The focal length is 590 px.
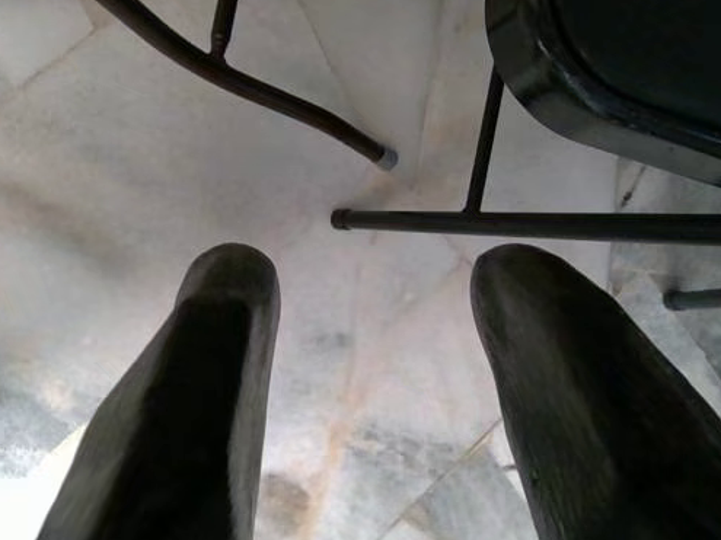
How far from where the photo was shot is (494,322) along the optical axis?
9.5 cm

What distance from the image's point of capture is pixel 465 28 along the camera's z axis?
68.9 centimetres

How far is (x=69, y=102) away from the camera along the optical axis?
2.031 feet

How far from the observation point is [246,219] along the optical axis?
649 mm

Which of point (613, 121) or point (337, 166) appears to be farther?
point (337, 166)

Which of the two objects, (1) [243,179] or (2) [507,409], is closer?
(2) [507,409]

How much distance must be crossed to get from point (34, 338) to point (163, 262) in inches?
6.17

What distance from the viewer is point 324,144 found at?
66.4cm

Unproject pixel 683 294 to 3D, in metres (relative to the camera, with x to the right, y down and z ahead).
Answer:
(0.396, 0.030, 0.746)

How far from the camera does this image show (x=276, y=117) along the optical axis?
0.655 meters

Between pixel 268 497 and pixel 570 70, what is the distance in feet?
1.822

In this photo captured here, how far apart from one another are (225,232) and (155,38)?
0.243 meters

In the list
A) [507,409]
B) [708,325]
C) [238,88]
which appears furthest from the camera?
[708,325]

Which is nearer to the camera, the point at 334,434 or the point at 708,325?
the point at 334,434

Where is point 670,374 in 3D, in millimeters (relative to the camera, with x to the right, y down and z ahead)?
(36, 12, 71)

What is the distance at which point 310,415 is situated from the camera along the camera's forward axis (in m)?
0.661

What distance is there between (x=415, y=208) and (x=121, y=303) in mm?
342

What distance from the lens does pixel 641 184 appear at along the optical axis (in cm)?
72.7

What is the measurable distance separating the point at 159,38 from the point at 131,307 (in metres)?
0.300

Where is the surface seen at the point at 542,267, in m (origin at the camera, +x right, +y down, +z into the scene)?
(0.028, 0.000, 0.093)

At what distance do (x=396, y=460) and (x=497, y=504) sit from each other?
127 millimetres

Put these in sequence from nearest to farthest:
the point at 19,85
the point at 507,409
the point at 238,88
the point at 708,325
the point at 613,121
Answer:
the point at 507,409 < the point at 613,121 < the point at 238,88 < the point at 19,85 < the point at 708,325

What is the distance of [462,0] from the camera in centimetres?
68.9
